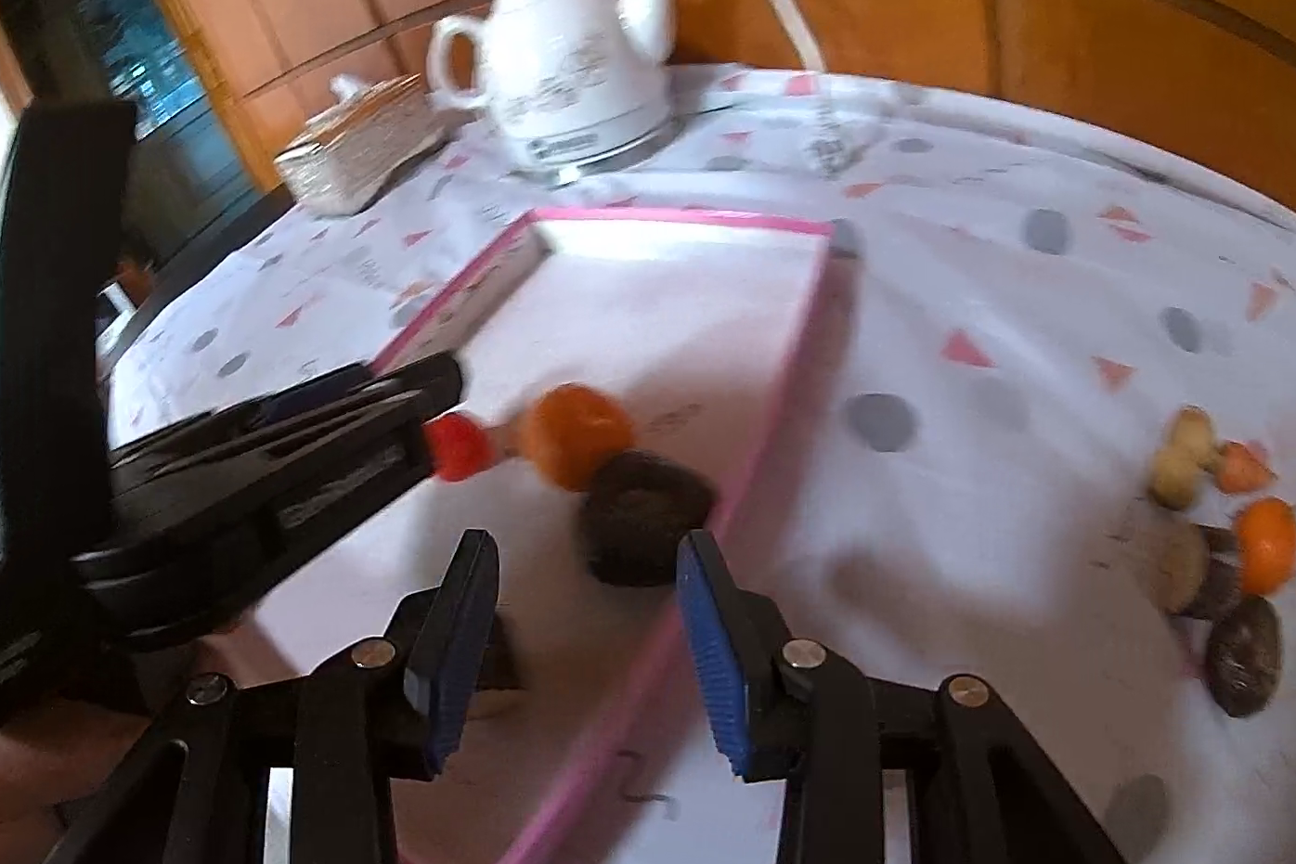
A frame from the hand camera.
Sliding the white kettle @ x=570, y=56 over to the tray @ x=679, y=311 would move it in the image in this vertical direction: down.
Sliding the orange @ x=570, y=429 over to the white kettle would move it in the image in this vertical direction: up.
Pushing the white kettle to the orange @ x=570, y=429 moves it, in depth from the camera, closer
